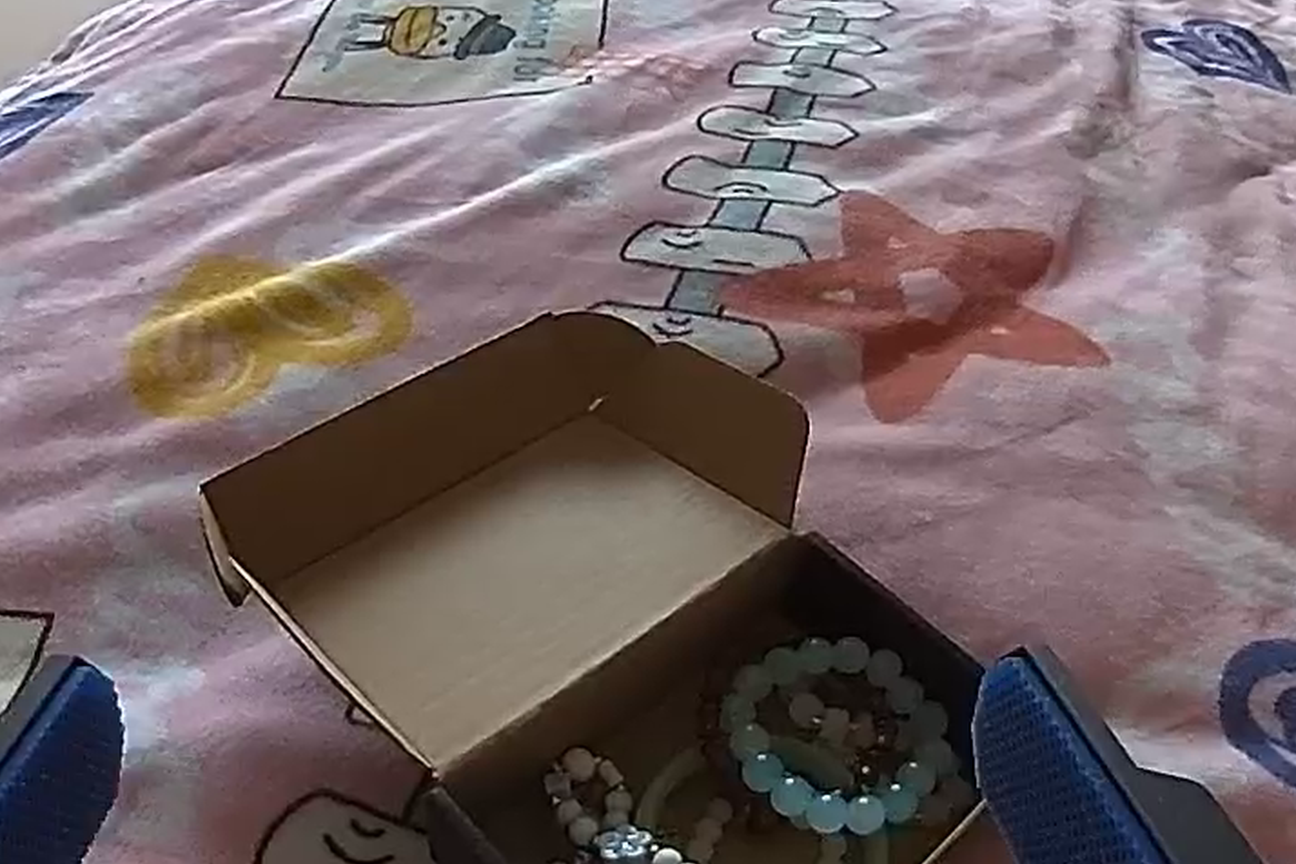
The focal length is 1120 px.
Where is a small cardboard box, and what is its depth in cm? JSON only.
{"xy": [543, 549], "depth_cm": 35.2}
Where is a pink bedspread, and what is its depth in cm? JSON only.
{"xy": [1207, 245], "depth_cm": 51.3}
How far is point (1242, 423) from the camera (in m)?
0.406
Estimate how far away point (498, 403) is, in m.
0.393
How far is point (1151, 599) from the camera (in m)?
0.350
